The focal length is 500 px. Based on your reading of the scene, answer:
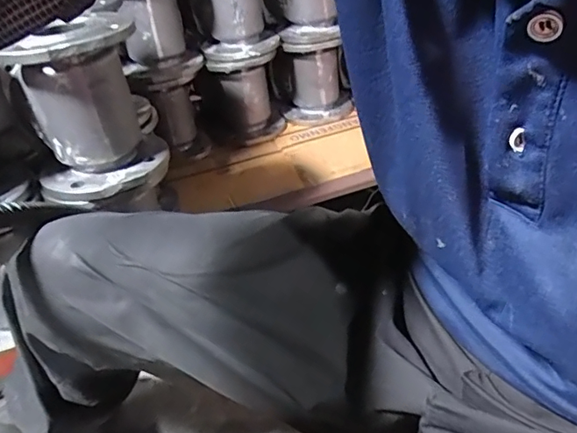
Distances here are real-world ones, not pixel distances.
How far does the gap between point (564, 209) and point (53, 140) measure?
0.623 metres

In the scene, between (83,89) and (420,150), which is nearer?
(420,150)

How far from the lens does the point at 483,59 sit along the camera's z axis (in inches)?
8.24

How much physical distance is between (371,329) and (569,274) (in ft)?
0.631

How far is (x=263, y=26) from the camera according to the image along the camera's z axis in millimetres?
1121

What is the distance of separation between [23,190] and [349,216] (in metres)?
0.477

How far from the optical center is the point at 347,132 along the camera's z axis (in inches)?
44.37

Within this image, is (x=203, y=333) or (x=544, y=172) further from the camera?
(x=203, y=333)

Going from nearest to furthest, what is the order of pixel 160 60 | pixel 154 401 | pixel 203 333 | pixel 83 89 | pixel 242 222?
pixel 203 333
pixel 242 222
pixel 83 89
pixel 154 401
pixel 160 60

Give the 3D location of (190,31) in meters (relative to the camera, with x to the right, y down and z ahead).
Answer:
(-0.229, -0.435, 1.170)

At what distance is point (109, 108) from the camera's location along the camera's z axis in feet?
2.146

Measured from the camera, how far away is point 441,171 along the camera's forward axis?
0.223 m

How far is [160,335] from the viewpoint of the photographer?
1.324 ft

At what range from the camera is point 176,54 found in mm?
1048

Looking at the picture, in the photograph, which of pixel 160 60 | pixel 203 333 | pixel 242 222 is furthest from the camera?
pixel 160 60

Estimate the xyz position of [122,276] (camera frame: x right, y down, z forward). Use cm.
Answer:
(-13.2, 4.8, 39.8)

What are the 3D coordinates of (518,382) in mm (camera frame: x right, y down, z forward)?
(132, 95, 286)

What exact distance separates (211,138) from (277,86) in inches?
9.19

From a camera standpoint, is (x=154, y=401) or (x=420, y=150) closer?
(x=420, y=150)

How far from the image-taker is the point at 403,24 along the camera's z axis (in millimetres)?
193

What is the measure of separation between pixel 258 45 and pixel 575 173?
0.975 m

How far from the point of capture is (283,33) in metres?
1.135

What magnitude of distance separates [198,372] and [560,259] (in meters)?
0.302
